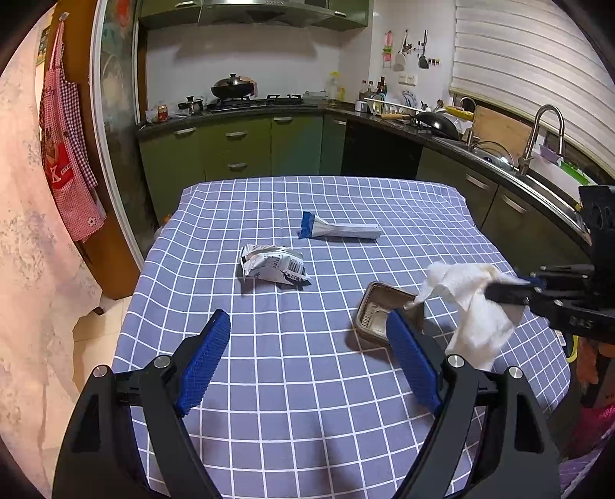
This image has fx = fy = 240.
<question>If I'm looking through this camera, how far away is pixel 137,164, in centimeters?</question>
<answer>Approx. 107.1 centimeters.</answer>
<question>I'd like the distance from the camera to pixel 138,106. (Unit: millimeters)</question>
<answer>Approx. 1061 millimeters.</answer>
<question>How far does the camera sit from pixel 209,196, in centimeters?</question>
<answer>Approx. 42.3 centimeters.</answer>
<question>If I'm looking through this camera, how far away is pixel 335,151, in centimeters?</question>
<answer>Approx. 151.0 centimeters.</answer>
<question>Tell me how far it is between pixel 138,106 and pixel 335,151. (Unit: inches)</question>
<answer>Approx. 56.2 inches.</answer>
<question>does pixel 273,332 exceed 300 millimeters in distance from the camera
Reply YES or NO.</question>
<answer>NO.</answer>
